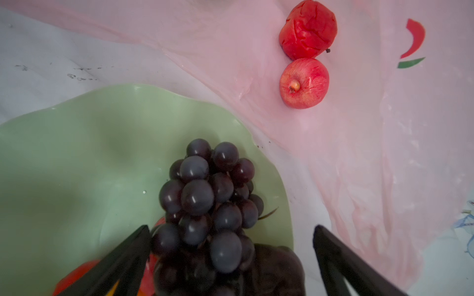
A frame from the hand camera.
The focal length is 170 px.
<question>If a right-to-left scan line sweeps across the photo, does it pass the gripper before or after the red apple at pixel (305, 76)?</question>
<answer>after</answer>
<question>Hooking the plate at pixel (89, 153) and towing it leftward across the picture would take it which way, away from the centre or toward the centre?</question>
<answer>away from the centre</answer>
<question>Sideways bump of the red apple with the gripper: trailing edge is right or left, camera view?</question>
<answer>left</answer>
